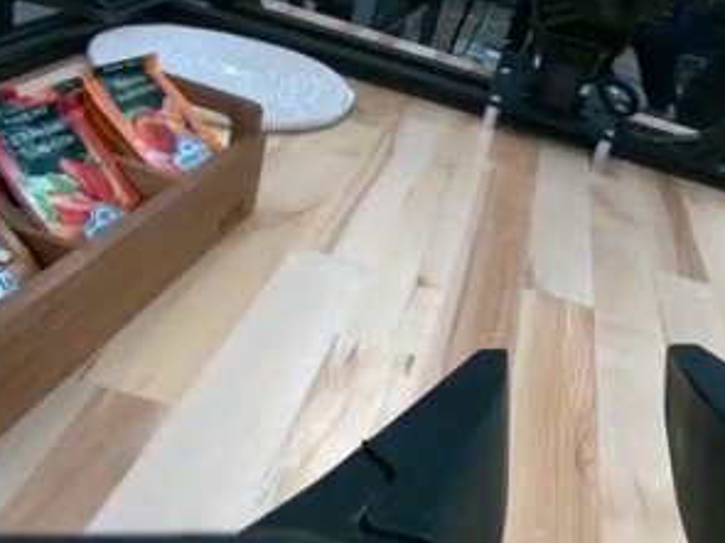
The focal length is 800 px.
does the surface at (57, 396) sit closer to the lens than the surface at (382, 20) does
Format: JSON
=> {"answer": true}
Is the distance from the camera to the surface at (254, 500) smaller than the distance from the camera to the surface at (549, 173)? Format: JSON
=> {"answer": true}
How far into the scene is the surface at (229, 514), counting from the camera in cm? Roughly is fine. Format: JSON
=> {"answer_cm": 29}
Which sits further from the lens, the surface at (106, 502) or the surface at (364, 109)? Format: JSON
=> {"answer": "surface at (364, 109)"}
